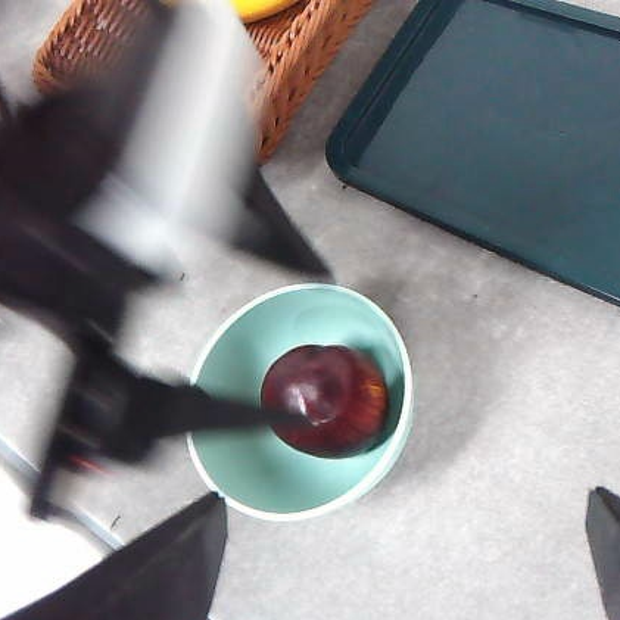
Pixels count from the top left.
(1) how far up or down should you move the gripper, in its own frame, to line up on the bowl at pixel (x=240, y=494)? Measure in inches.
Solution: 4.7 down
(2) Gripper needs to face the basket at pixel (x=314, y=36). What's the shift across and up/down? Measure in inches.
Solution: 2.2 left, 4.1 up
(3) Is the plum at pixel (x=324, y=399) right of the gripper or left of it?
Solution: left
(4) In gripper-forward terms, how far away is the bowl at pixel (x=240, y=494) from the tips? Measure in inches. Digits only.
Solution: 7.3
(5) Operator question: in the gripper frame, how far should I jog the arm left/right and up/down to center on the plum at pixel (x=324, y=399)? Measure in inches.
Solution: 1.6 left, 2.5 down
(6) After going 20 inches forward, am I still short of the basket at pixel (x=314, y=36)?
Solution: No.
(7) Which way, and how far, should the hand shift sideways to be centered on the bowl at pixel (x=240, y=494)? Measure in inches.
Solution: 3.3 left
